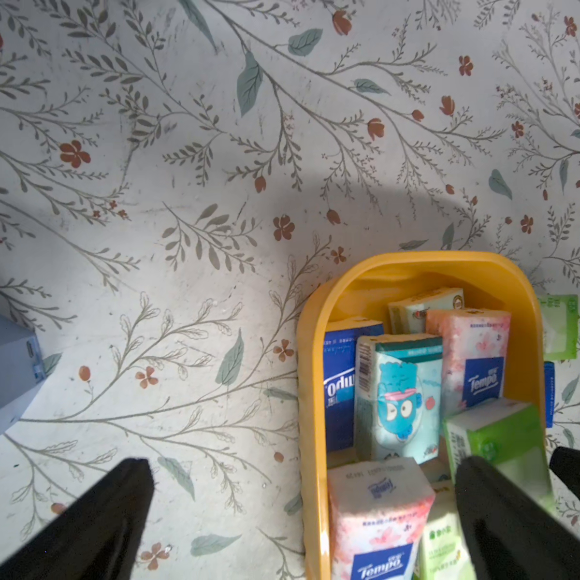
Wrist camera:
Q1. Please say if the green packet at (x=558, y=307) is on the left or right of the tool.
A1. Right

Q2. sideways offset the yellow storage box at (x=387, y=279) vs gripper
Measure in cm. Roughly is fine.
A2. 7 centimeters right

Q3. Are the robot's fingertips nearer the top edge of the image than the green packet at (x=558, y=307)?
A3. No

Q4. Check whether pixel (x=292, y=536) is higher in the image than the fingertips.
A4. No

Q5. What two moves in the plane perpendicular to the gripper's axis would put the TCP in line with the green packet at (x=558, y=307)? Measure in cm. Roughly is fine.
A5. 21 centimeters right and 4 centimeters down

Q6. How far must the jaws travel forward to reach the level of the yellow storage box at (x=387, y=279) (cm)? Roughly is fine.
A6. Roughly 16 centimeters

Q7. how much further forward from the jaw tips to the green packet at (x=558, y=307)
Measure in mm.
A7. Roughly 170 millimeters

